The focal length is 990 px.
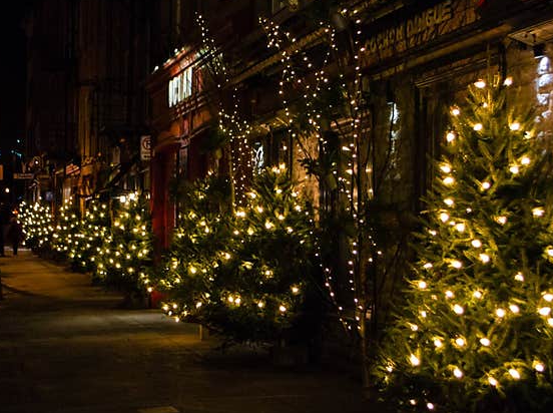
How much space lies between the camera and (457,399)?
24.2ft

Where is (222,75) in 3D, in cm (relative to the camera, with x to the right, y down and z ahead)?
(-86, -211, 1591)

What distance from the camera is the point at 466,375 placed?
7.33 m

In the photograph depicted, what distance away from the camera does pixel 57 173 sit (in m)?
47.9

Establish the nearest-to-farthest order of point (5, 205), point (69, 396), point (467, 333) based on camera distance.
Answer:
point (467, 333)
point (69, 396)
point (5, 205)

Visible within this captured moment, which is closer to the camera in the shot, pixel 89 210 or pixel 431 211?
pixel 431 211

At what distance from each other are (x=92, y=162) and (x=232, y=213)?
74.6 feet

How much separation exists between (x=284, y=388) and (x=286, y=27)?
19.0ft

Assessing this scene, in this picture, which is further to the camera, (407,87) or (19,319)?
(19,319)

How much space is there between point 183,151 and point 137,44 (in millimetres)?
8517

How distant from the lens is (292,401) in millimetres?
10241

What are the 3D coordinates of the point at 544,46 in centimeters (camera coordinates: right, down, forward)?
(233, -139, 859)

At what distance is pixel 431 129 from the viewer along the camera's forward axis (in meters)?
10.9

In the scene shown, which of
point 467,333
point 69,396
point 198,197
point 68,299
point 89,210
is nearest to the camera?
point 467,333

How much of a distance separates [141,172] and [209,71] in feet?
38.6

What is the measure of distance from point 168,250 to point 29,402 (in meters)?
7.65

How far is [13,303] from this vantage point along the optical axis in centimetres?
2191

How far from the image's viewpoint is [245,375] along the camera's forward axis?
11884 mm

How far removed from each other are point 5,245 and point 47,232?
11379 mm

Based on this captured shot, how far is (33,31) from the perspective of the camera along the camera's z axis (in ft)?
209

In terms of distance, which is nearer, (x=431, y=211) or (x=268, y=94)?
(x=431, y=211)

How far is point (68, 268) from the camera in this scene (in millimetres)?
33669

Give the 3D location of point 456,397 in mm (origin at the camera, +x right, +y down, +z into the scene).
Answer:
(1341, 1423, 7366)
